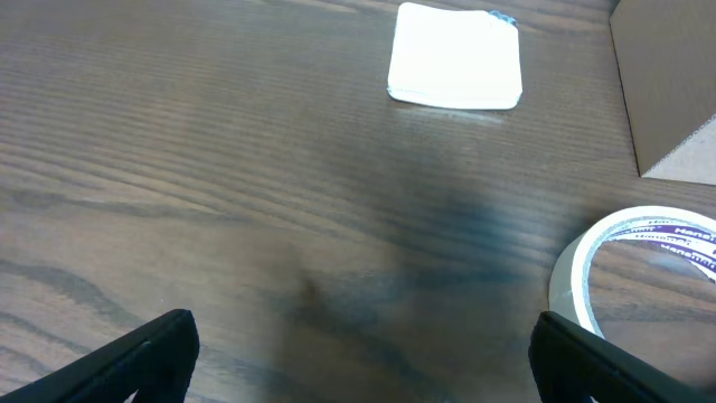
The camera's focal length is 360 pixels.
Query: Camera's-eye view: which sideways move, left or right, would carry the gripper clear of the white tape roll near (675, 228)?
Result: Left
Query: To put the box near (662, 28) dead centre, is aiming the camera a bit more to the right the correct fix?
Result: Yes
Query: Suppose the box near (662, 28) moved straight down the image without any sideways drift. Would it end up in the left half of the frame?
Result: No
